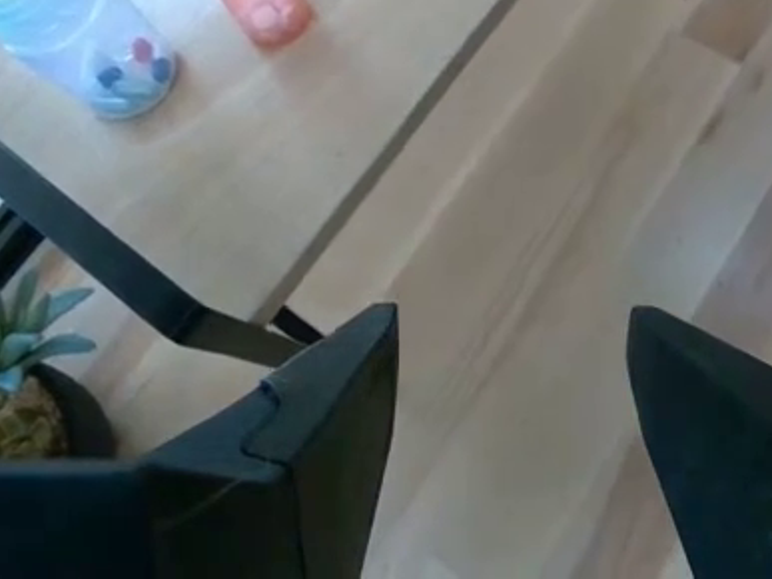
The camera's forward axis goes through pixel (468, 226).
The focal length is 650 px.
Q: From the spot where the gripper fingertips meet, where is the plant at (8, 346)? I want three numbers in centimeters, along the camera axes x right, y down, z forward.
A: [-19.7, 3.0, 15.1]
